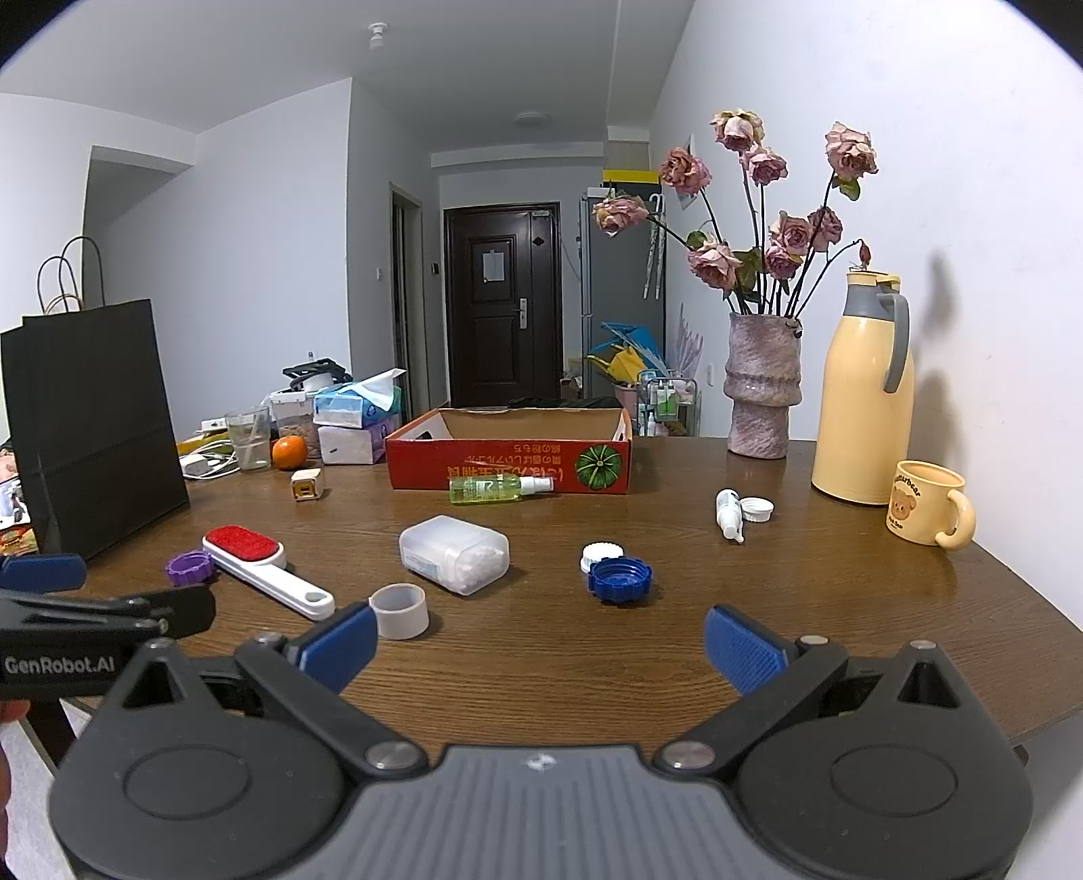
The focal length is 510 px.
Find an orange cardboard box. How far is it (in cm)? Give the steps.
Position in the image: (577, 447)
Opposite edges: (386, 445), (630, 451)
Size in the image = sqrt((630 - 386)^2 + (451 - 445)^2) = 244 px
Actual size: about 32.7 cm
Depth = focal length * actual size / size in the image = 510 * 32.7 / 244 = 68.3 cm
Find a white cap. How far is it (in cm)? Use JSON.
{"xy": [528, 484], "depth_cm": 63.4}
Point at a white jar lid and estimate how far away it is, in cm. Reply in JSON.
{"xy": [753, 508], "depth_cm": 55.3}
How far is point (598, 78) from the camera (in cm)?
264.2
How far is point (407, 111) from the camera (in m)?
3.077
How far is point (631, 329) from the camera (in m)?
2.919
